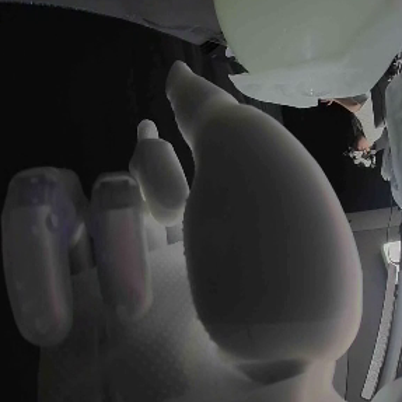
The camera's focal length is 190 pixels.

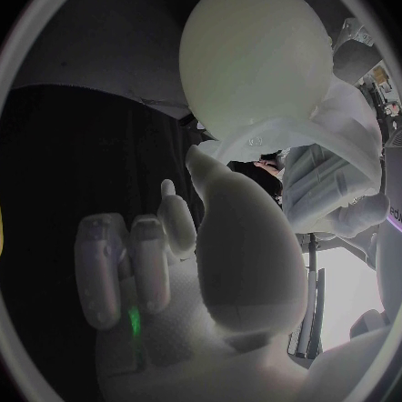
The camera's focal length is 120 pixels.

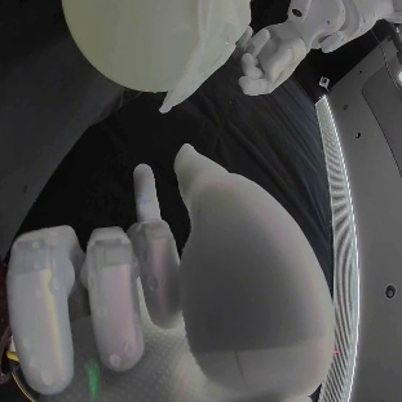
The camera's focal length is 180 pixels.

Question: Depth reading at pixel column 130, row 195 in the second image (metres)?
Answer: 0.5

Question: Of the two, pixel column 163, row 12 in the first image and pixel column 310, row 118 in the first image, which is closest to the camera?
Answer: pixel column 163, row 12 in the first image

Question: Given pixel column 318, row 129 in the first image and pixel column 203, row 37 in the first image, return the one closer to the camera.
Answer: pixel column 203, row 37 in the first image

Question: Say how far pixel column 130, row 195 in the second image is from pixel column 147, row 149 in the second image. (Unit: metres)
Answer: 0.2

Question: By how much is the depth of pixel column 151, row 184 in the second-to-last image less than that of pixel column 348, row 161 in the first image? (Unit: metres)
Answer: 1.4

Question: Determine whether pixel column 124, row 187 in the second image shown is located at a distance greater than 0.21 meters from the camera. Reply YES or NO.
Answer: YES

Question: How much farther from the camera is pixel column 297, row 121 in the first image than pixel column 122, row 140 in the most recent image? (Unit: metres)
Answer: 1.6

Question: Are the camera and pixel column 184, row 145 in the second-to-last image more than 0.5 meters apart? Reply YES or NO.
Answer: YES

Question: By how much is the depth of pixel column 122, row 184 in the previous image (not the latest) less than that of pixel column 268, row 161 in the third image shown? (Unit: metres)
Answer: 0.6

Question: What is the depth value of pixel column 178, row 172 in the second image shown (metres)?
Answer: 0.8

